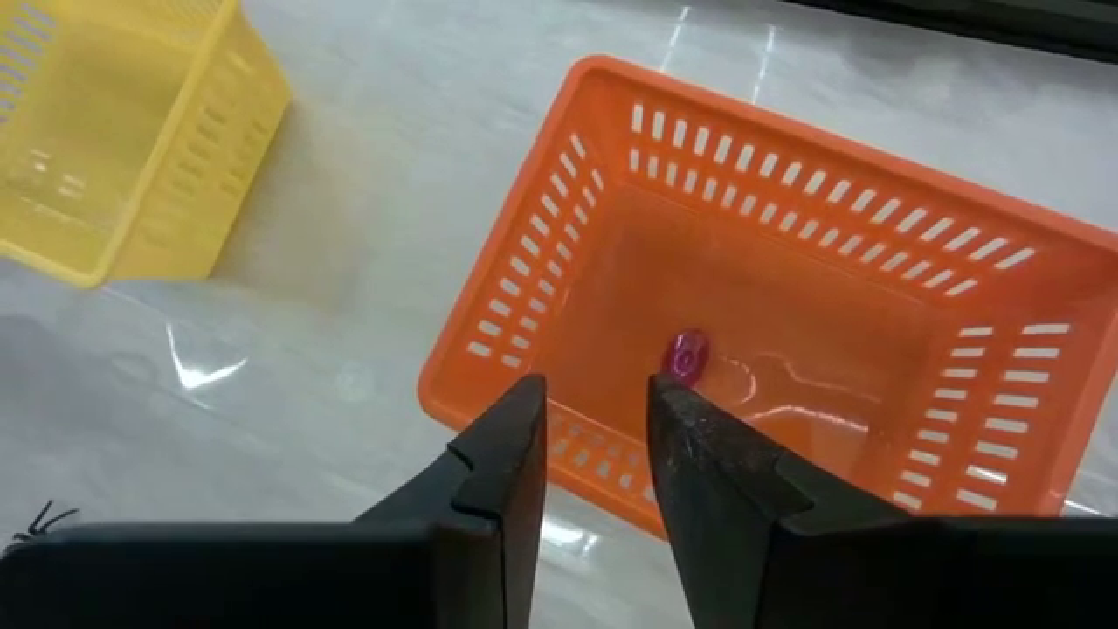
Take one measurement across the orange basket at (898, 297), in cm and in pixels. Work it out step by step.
Physical span ≈ 15.2 cm
Opposite edges: (487, 243), (1080, 452)
Span in the image = √((1080 − 487)² + (452 − 243)²) = 629 px
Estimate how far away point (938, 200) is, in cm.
14.7
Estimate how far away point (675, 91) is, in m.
0.16
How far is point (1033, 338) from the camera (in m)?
0.15
